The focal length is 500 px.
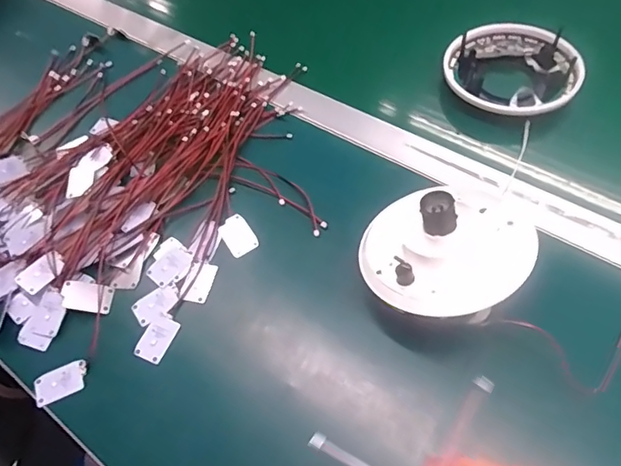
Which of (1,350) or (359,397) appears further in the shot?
(1,350)

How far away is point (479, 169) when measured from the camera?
0.47 meters

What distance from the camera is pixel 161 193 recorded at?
1.529 ft

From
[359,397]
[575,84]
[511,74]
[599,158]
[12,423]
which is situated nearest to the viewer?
[359,397]

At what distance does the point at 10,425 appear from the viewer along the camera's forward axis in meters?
0.89

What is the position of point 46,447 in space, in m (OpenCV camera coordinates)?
(-0.476, 0.386, 0.904)

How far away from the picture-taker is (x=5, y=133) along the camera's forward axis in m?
0.54

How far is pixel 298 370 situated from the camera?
378 millimetres

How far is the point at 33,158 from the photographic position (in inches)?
20.50

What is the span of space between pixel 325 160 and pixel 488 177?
152 mm

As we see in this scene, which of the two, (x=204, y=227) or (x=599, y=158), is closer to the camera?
(x=204, y=227)

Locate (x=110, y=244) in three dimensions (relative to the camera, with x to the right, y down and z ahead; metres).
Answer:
(-0.176, 0.010, 0.442)

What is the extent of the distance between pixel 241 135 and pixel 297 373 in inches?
9.83

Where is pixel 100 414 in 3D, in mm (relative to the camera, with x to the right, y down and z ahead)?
(-161, 140, 386)

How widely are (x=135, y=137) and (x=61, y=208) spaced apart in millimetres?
99

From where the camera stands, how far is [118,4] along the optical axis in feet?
5.25

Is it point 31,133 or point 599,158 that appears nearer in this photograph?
point 31,133

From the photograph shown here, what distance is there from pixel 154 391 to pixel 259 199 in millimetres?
188

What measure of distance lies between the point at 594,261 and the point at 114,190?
0.42m

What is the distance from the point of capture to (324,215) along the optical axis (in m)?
0.45

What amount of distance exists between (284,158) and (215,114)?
0.09 metres

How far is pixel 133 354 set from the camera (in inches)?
15.71

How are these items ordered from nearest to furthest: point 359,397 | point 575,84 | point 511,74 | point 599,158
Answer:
point 359,397 < point 575,84 < point 511,74 < point 599,158
